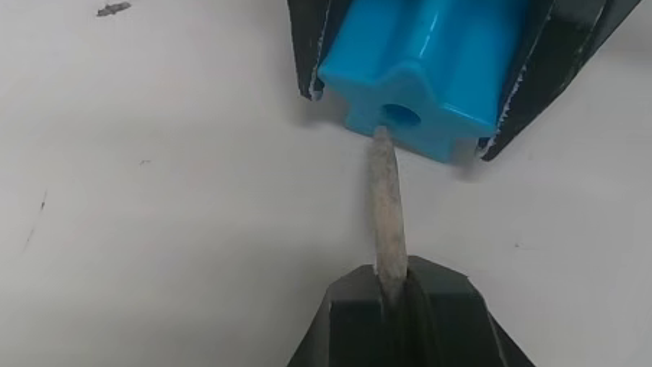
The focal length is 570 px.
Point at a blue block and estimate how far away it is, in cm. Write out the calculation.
Location: (434, 57)
Opposite edges: (348, 8), (510, 66)
Span in pixels = sqrt((510 - 348)^2 + (66 - 8)^2) = 172 px
True span ≈ 3.1 cm
Distance from the camera = focal length * true span / span in pixels = 570 * 3.1 / 172 = 10.3 cm
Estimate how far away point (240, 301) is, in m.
0.109
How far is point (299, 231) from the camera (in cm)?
11.2
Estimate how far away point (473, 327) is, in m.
0.071
